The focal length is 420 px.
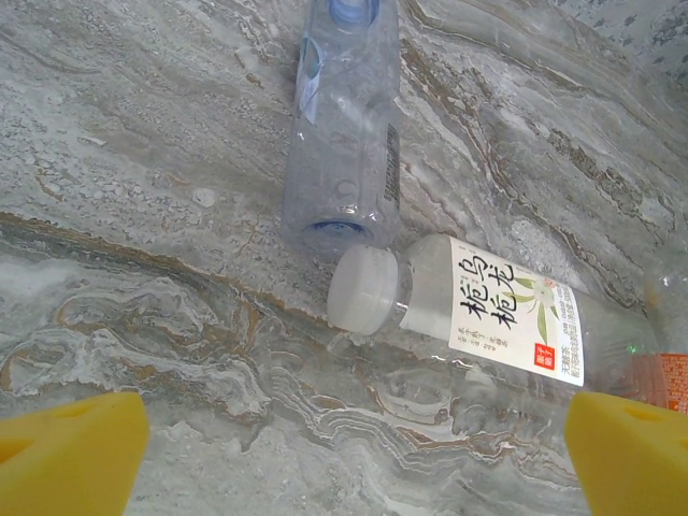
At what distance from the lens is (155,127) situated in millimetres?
205

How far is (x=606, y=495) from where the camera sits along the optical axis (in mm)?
79

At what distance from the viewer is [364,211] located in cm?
17.8

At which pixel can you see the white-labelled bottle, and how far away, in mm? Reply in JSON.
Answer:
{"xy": [505, 312], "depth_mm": 198}

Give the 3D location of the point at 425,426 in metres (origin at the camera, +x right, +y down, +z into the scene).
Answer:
(0.039, 0.086, 0.215)

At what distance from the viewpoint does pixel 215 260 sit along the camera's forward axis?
7.72 inches

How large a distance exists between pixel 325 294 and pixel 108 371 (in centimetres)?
10.1

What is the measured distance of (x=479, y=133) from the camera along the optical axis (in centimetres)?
31.7

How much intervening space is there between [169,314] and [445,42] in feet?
0.971

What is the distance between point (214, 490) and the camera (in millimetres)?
165

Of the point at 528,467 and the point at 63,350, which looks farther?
the point at 528,467

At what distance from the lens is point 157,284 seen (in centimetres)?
18.2

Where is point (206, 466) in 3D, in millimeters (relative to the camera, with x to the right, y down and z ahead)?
(-57, 83, 167)

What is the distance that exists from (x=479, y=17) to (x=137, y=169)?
33.0 centimetres

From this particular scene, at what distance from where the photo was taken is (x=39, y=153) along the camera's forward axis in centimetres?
17.8

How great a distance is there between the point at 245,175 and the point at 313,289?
68 mm

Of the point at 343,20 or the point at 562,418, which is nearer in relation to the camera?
the point at 343,20

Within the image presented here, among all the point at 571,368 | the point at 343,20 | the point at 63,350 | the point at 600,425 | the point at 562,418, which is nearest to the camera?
the point at 600,425

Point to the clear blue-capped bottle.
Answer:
(344, 117)
